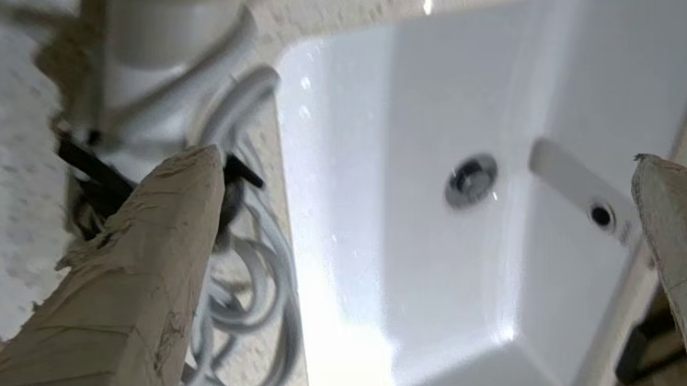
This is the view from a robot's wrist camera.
Tell me how far into the scene the spot at [517, 125] sits, measured from the camera. No need to be exact. Reply in plain English. The distance between the lens and the spot at [517, 125] is 55 cm.
Find the difference in distance from the camera, the spot at [556, 262] versus the spot at [34, 259]. No need to be exact. Reply in plain English. The spot at [556, 262] sits deeper in the scene than the spot at [34, 259], by 38 cm.
depth of the spot at [15, 159]
No need to be exact. Reply in plain English. In camera coordinates, the spot at [15, 159] has a depth of 23 cm.
The spot at [102, 28] is how far from the camera? No need to be exact. Reply in plain English. From the lens, the spot at [102, 28] is about 22 cm away.
Which is nearer to the camera, would you say: the spot at [2, 98] or the spot at [48, 225]? Reply in plain English. Between the spot at [2, 98] and the spot at [48, 225], the one closer to the camera is the spot at [2, 98].
How far is the spot at [102, 28] to the spot at [2, 98]? No need to be exact. Reply in plain English. A string stretched from the spot at [102, 28] to the spot at [2, 98] would measure 4 cm.
Kindly provide the distance between the spot at [556, 262] and the spot at [34, 259]. No need to be exact. Reply in plain English. The distance from the spot at [556, 262] to the spot at [34, 259] is 52 cm.
